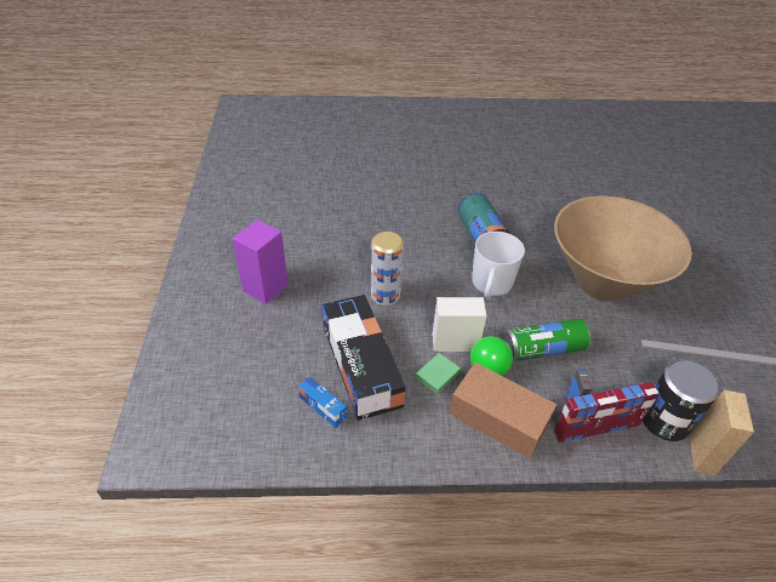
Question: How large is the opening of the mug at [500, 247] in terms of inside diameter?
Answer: roughly 3.3 inches

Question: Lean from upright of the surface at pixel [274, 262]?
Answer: roughly 0 deg

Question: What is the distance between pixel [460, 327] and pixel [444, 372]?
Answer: roughly 3.0 inches

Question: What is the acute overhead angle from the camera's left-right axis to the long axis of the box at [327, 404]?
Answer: roughly 42 deg

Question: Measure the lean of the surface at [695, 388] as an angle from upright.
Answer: roughly 90 deg

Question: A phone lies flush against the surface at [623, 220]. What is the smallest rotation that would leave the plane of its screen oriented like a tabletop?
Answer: roughly 59 deg

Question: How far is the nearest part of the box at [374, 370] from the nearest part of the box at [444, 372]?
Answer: roughly 1.5 inches

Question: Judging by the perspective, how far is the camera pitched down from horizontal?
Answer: roughly 46 deg

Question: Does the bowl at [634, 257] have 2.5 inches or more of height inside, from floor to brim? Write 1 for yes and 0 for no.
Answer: 1

